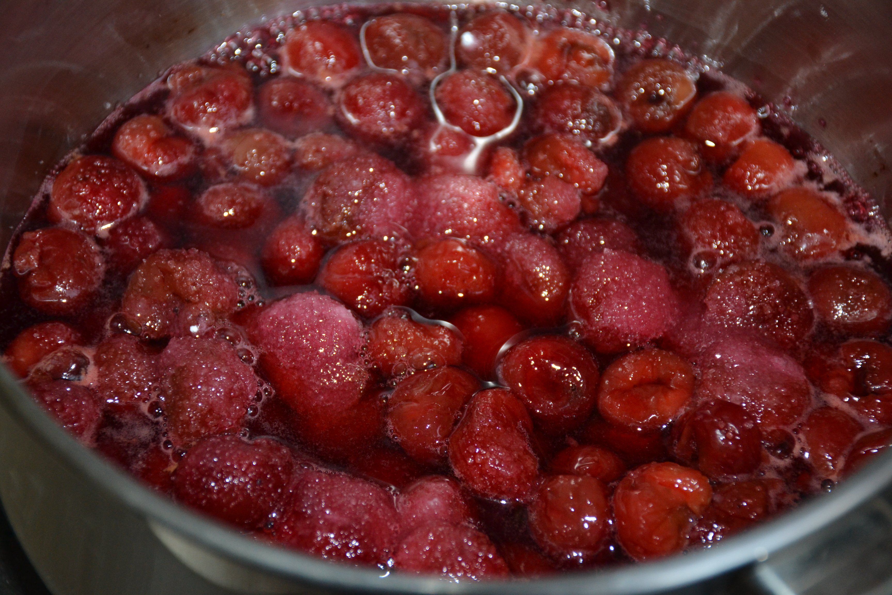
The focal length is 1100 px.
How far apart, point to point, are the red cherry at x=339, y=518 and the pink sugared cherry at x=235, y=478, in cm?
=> Straight line: 2.2 cm.
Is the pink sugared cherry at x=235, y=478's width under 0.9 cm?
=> nope
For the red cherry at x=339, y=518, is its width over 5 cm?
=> nope
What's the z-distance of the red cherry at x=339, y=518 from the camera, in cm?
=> Somewhere near 21.0 cm.
